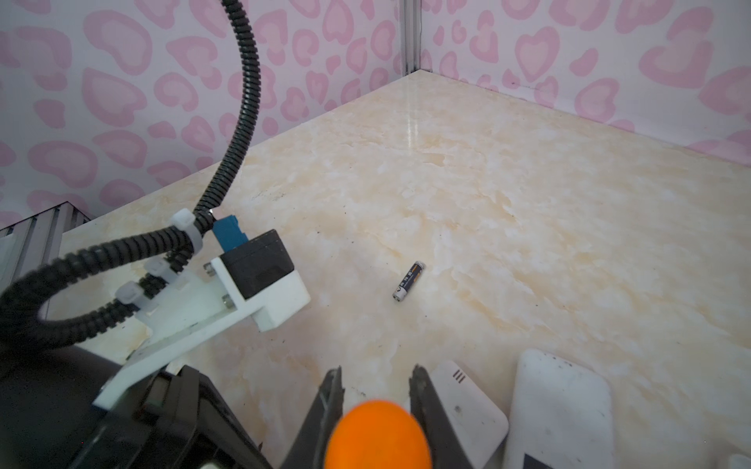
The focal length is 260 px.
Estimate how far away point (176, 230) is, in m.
0.12
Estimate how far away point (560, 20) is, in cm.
39.9
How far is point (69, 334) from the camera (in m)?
0.10
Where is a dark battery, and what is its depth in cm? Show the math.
Position in the image: (418, 267)
Edges: (396, 299), (421, 262)
Size in pixels = √((421 - 396)² + (299 - 262)²) = 45 px
Real size ≈ 4.4 cm
Distance = focal length × real size / size in pixels = 260 × 4.4 / 45 = 25.4 cm
